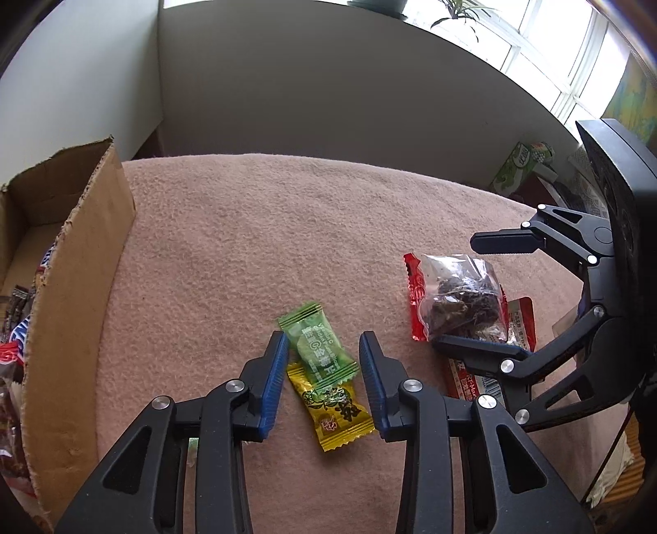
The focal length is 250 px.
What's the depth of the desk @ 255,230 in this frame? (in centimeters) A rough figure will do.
Looks like 16 centimeters.
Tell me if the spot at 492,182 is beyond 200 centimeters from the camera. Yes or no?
no
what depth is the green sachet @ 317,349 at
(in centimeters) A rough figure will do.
It's roughly 12 centimeters from the lens.
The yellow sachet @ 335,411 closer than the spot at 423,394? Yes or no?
no
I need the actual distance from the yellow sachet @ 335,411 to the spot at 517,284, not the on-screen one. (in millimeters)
Close to 202 millimeters.
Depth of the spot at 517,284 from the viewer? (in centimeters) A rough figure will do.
That's 19 centimeters.
